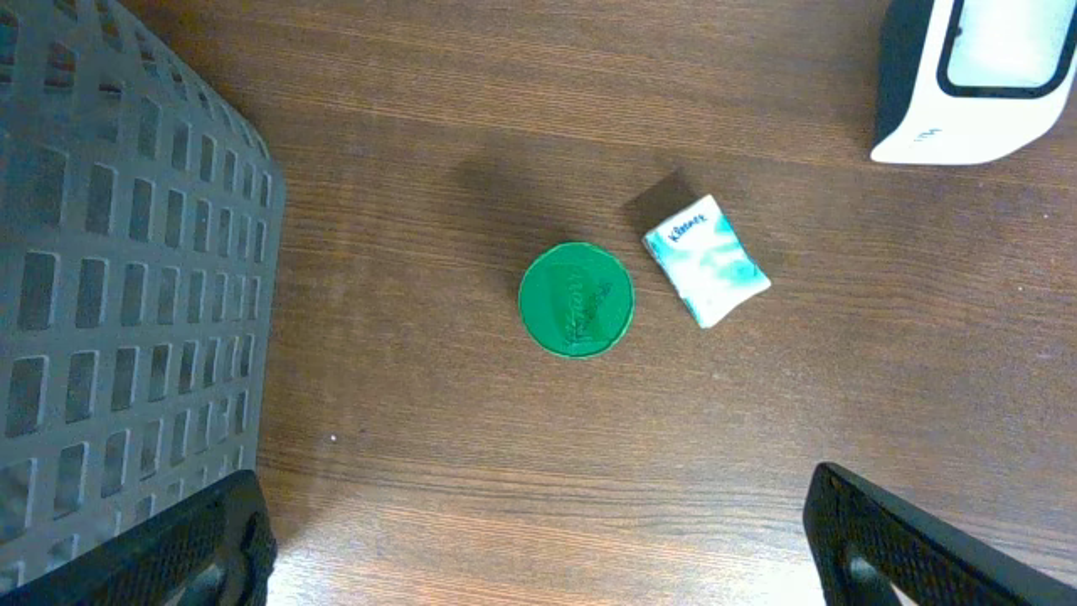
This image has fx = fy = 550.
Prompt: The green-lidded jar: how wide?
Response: 2.5 inches

